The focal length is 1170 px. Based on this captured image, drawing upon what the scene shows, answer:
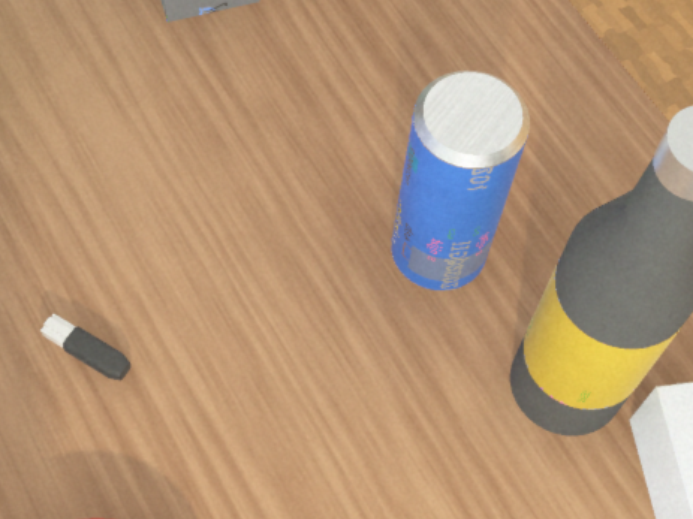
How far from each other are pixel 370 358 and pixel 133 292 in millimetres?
133

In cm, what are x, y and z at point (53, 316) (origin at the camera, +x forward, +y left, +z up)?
(61.3, 15.5, -3.0)

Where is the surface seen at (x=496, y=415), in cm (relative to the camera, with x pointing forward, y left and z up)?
(60.9, -7.8, -8.1)

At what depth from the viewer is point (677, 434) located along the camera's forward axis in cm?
55.6

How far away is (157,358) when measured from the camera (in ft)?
2.016

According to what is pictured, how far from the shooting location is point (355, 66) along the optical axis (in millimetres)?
707

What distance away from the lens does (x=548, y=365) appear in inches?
21.74

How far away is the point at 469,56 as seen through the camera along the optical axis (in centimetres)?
71.4

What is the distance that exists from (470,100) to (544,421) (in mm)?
173

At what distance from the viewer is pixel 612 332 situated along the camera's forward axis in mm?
493

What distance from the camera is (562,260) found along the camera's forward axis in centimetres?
50.6

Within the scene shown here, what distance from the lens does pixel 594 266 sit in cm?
47.8
